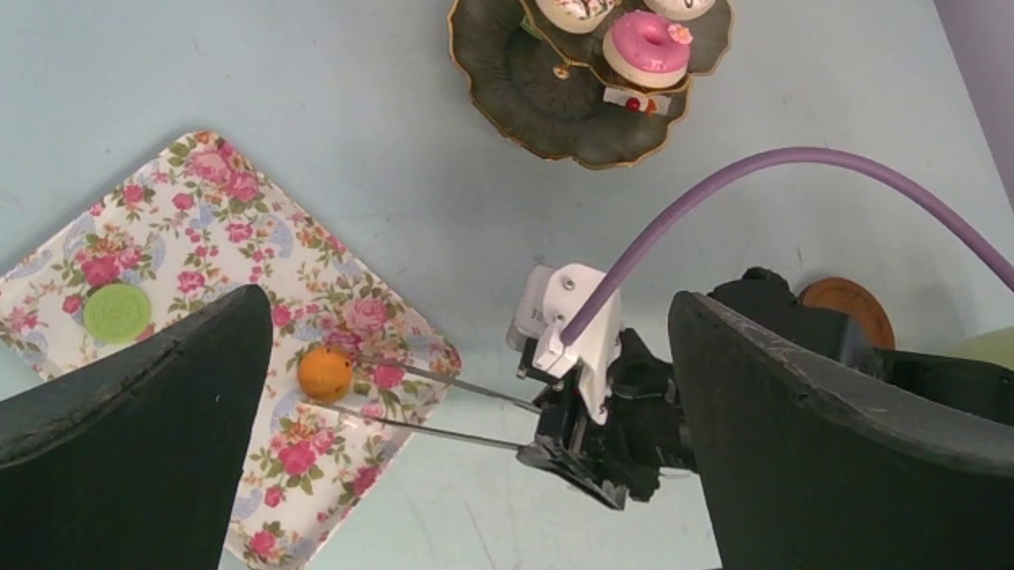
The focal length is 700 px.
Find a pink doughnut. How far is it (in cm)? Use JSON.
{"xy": [649, 39], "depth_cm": 54.4}
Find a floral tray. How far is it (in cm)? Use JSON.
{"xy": [194, 231], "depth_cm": 54.9}
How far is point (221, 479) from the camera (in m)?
0.12
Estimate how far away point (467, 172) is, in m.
0.63
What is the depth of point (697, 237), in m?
0.68
